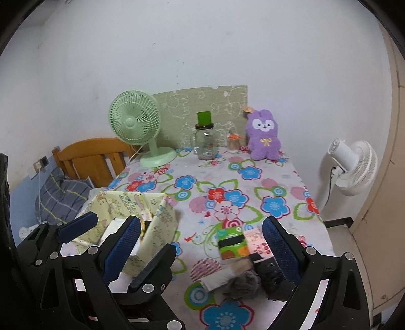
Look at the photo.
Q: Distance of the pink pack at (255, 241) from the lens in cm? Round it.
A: approximately 27 centimetres
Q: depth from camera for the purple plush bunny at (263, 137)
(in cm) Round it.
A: approximately 55 centimetres
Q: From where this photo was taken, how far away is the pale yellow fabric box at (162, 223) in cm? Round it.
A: approximately 27 centimetres
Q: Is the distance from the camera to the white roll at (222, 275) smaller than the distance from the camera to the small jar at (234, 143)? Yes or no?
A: yes
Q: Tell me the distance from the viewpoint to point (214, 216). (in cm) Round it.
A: approximately 37 centimetres
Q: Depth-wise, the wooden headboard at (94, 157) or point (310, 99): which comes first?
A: point (310, 99)
